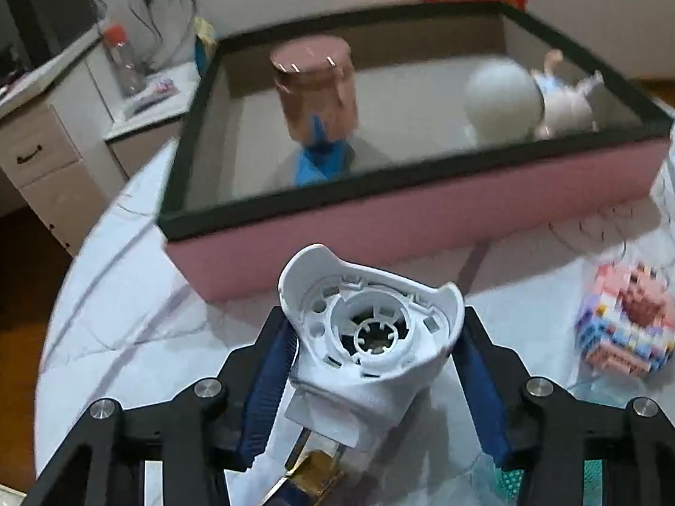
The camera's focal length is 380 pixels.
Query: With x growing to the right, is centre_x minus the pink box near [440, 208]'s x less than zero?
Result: yes
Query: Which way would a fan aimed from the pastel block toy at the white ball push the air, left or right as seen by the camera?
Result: left
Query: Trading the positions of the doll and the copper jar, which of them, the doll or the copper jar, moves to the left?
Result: the doll
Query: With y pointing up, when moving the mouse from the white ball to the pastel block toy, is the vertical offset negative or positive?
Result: negative
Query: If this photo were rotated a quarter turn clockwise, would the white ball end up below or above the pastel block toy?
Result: above
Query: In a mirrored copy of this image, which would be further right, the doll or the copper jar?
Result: the copper jar
